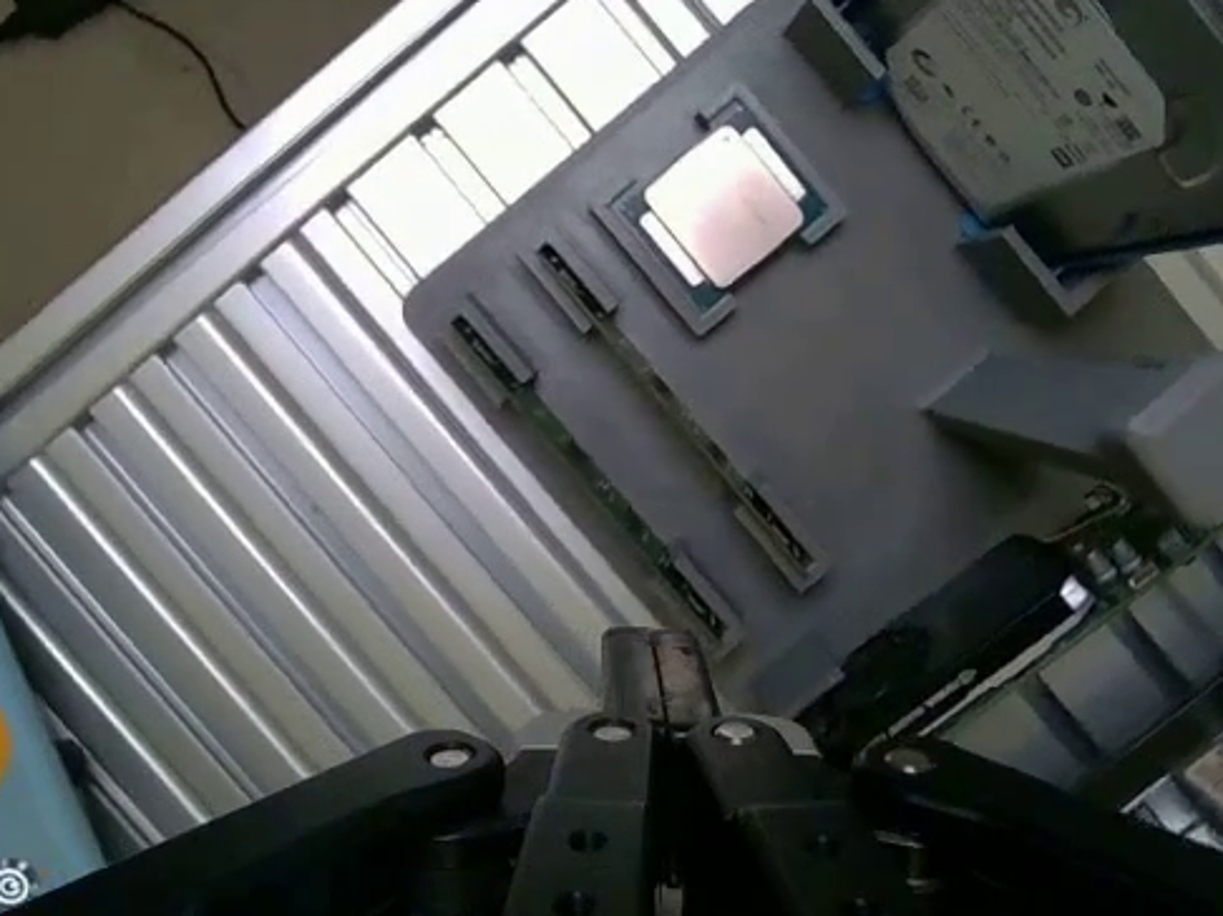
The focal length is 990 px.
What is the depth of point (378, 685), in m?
0.35
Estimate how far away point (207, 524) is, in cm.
35.2
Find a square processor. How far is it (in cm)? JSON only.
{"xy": [725, 207], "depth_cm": 32.3}
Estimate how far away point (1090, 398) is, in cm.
23.8
